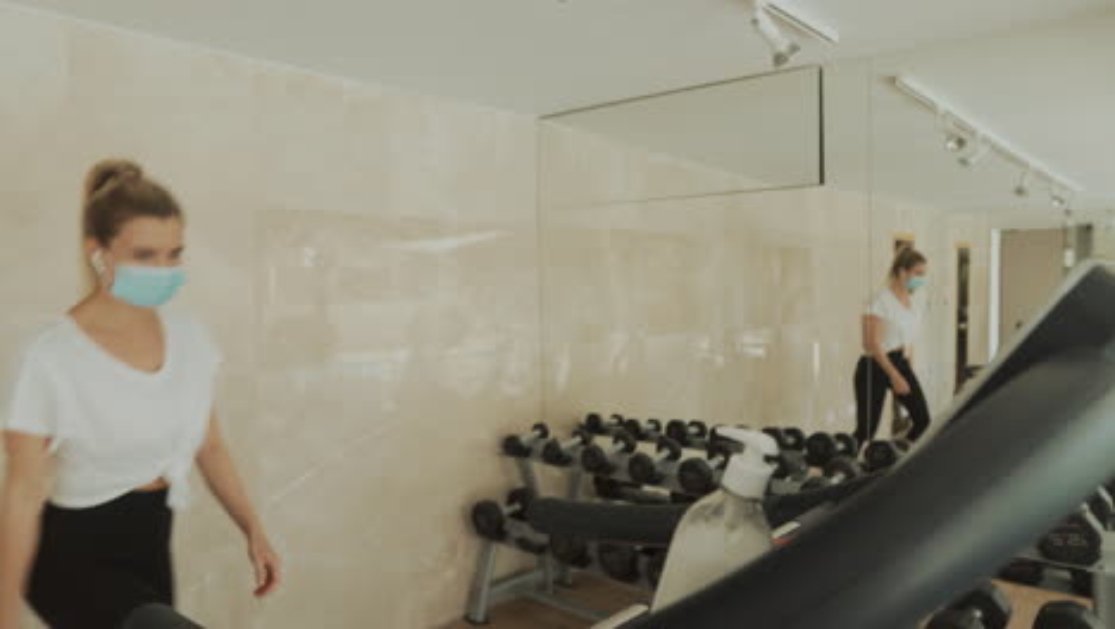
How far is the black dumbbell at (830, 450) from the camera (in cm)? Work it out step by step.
Endpoints: (804, 448), (856, 448)
True span ~ 17.6 cm
Apparent span = 856 - 804 = 52 px
Focal length ~ 740 px
Depth = focal length * true span / apparent span = 740 * 17.6 / 52 = 250.5 cm
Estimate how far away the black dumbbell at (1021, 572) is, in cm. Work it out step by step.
Endpoints: (1000, 570), (1044, 577)
True span ~ 9.6 cm
Apparent span = sqrt((1044 - 1000)**2 + (577 - 570)**2) = 45 px
Depth = focal length * true span / apparent span = 740 * 9.6 / 45 = 157.9 cm
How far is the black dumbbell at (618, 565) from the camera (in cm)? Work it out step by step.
Endpoints: (597, 562), (639, 562)
True span ~ 13.9 cm
Apparent span = 639 - 597 = 42 px
Depth = focal length * true span / apparent span = 740 * 13.9 / 42 = 244.9 cm
